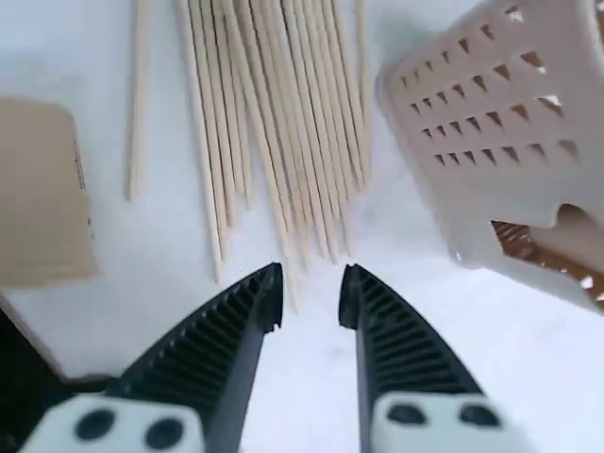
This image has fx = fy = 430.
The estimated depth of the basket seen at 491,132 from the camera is 0.18 m.
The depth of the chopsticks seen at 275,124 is 0.26 m.
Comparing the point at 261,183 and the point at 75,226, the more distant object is the point at 261,183.
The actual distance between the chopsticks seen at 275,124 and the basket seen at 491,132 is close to 0.13 m.
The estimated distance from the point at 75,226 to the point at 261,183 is 0.10 m.
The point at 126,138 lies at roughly 0.25 m from the camera.
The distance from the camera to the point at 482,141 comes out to 0.19 m.
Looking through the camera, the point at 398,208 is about 0.28 m away.
